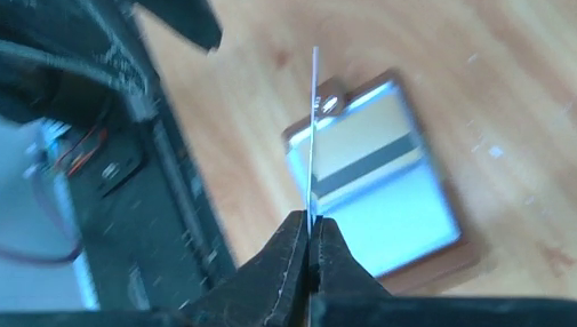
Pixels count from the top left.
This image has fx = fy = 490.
Give me the direct distance from the surface at (x=98, y=100) to the surface at (x=111, y=76).
Answer:
Approx. 333mm
Distance of the surface at (x=117, y=181) from the lens?
Answer:
Approx. 485mm
please estimate depth for the surface at (x=353, y=170)
Answer:
Approx. 350mm
How far does the surface at (x=519, y=288) lie from the point of view of this shot?
Answer:
Approx. 285mm
depth of the surface at (x=67, y=160)
Answer:
Approx. 533mm
